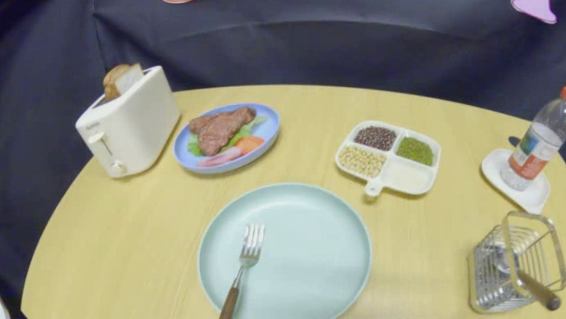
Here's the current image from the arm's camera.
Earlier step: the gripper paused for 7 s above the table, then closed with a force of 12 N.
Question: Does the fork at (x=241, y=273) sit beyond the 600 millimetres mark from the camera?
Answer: no

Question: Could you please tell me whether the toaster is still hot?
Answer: I'm afraid the photo can't show the toaster's temperature, so I can't tell.

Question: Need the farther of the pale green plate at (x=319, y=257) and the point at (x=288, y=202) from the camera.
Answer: the point at (x=288, y=202)

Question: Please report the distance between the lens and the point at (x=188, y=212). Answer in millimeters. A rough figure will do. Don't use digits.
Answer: three hundred seventy-nine millimetres

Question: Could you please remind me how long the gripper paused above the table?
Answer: 7 s

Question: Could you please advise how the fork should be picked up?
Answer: Grip it by its brown handle, keeping clear of the metal tines.

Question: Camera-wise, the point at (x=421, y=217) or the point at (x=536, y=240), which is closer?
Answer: the point at (x=536, y=240)

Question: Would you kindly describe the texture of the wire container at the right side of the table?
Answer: An open metal grid

